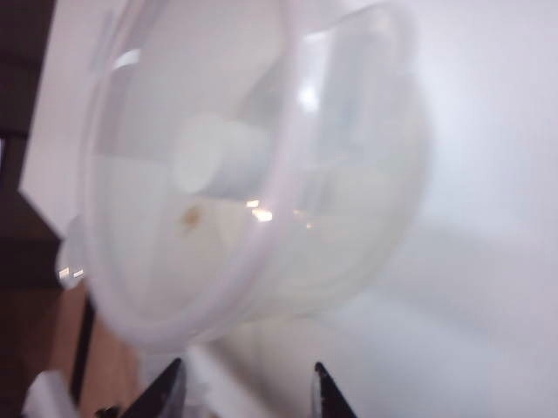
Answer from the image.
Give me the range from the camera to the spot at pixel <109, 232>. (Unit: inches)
Close to 7.5 inches.

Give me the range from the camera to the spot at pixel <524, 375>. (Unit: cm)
Looks like 12.7 centimeters.

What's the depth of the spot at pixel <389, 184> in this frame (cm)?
16.9 centimeters from the camera.

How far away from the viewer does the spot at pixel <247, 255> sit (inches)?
Roughly 4.1 inches from the viewpoint.

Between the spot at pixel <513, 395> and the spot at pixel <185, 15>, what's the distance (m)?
Somewhere around 0.194 meters.

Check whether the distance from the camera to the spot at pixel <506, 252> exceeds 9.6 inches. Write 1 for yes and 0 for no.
0

